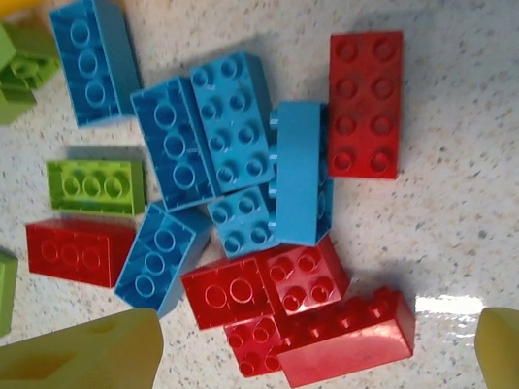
In top-left-origin pixel coordinates, is the y of the blue lego at <89, 27> minus the y of the lime green lego at <84, 186> negative or positive?
negative

A person stands in front of the camera, facing it. Which of their hands, left or right, is nearer to the blue lego at <89, 27>?
right

After a 90-degree counterclockwise rotation of the image, is the blue brick at <171, 241> positioned below or above the lime green lego at <84, 186>?
above

If the blue lego at <89, 27> is tapped gently on its left side as the camera sees it, so it shifts a bit, are the blue brick at <171, 241> and the blue lego at <89, 27> further apart or closer together afterwards?
closer together

